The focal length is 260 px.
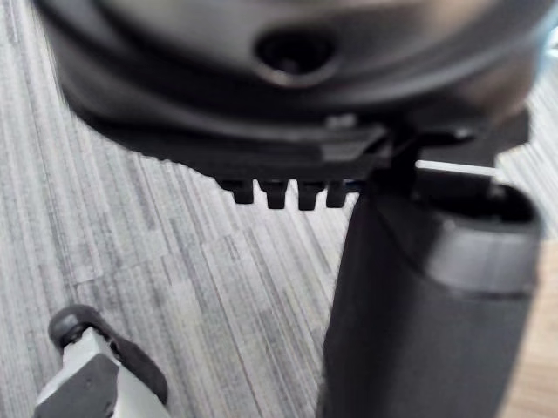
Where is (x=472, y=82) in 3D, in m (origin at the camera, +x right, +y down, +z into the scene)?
(0.026, -0.021, 0.038)

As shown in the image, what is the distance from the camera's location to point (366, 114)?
0.145ft

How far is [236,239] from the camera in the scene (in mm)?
472

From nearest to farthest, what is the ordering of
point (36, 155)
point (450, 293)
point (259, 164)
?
1. point (450, 293)
2. point (259, 164)
3. point (36, 155)

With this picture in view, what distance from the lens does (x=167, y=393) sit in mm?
374

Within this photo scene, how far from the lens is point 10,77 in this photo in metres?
0.417

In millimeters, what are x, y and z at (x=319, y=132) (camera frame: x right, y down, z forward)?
(5, -17, 47)

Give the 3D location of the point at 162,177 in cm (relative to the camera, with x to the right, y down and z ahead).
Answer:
(-22.7, -8.5, 45.8)

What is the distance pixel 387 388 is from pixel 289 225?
480 millimetres

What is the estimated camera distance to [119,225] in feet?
1.364

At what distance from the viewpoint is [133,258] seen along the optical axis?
0.410m

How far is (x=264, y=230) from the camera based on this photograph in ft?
1.632

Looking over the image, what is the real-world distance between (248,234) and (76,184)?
28.4 cm

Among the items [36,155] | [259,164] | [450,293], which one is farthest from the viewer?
[36,155]

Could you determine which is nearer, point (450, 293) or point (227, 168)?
point (450, 293)

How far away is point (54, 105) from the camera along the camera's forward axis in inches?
16.95

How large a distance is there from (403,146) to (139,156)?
51.0cm

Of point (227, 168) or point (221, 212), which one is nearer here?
point (227, 168)

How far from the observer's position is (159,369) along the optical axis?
378mm

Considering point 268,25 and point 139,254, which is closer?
point 268,25

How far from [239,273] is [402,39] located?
44.6 cm

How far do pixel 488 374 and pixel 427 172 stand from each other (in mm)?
32

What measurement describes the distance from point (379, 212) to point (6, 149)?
0.580 m
